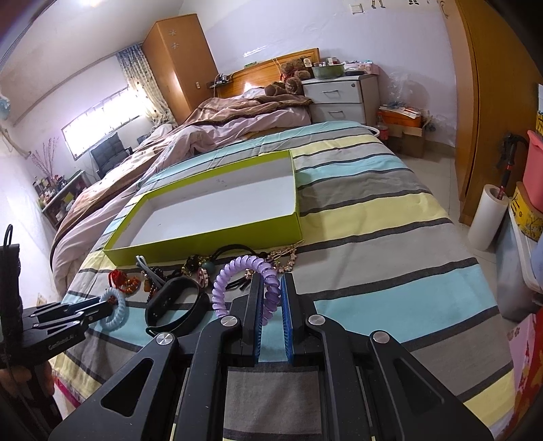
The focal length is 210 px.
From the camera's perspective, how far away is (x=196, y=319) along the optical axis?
151 mm

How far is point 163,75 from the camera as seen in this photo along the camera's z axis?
6.246 feet

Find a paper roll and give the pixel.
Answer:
(485, 217)

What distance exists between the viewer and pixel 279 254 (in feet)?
0.608

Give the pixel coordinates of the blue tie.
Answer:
(115, 312)

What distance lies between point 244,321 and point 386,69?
1.695 m

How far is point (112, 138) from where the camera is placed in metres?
1.956

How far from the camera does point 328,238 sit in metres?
0.185

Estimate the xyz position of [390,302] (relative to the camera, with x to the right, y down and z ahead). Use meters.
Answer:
(0.085, 0.052, 0.122)

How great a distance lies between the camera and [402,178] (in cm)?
21.4

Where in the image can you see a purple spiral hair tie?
[229,272]

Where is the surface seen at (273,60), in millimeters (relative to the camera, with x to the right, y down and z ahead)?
(36, -1535, 1466)

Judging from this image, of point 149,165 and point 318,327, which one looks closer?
point 318,327

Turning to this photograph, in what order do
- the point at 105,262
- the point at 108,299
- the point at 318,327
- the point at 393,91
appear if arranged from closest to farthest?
the point at 318,327, the point at 108,299, the point at 105,262, the point at 393,91

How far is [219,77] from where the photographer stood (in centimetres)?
195.3

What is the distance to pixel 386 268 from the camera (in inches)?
5.65

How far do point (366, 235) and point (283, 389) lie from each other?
0.142m

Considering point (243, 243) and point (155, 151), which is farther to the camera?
point (155, 151)

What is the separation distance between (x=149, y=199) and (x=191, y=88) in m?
2.386

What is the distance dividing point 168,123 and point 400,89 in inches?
109.54
